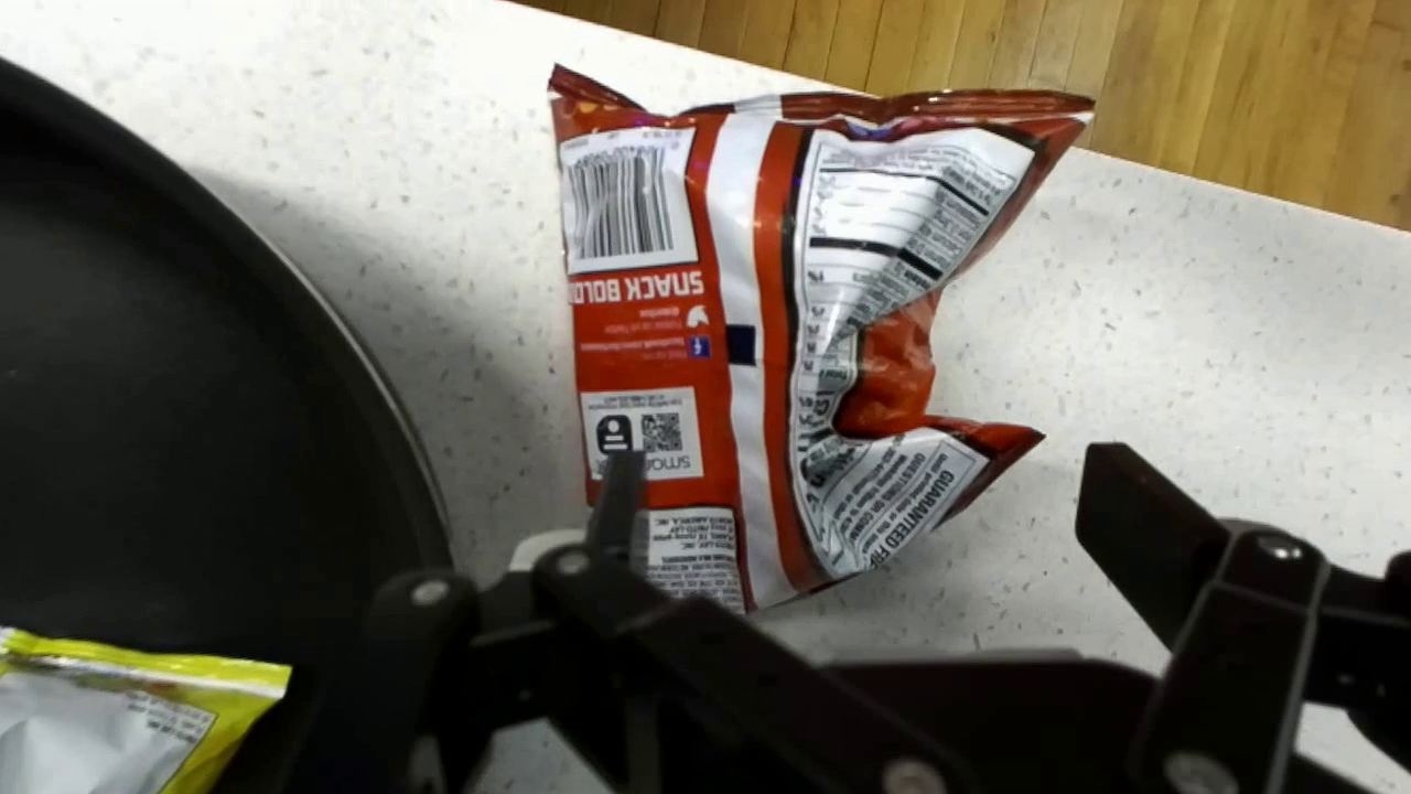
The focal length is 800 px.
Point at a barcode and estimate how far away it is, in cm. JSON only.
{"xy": [614, 178], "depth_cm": 19.5}
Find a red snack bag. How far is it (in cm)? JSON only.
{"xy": [776, 216], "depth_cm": 17.5}
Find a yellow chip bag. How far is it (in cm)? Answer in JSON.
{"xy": [125, 720], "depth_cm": 19.3}
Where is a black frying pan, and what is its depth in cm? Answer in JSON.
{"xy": [217, 489], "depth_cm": 21.4}
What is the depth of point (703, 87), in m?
0.226
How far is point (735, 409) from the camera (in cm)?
19.3
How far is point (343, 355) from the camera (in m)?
0.161
